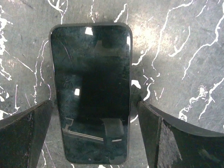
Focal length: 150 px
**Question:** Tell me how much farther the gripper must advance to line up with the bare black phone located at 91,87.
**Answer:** 0.006 m

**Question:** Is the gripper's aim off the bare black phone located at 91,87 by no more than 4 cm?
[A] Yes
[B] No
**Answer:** [A]

